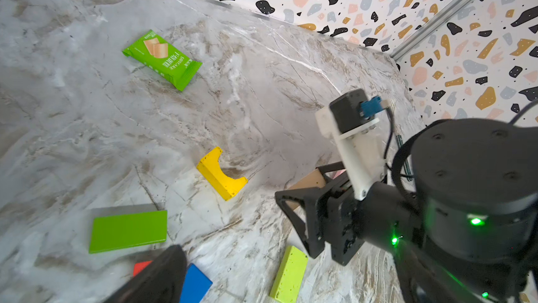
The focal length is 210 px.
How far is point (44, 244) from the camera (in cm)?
18.6
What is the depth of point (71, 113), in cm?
23.1
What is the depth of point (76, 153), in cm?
22.1
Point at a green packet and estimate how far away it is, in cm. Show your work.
Position in the image: (151, 50)
Opposite edges: (154, 70), (170, 44)
Size in the image = √((170 − 154)² + (70 − 44)²) = 31 px
True size ≈ 4.4 cm
Distance from the camera = focal length × true size / size in the image = 210 × 4.4 / 31 = 29.8 cm
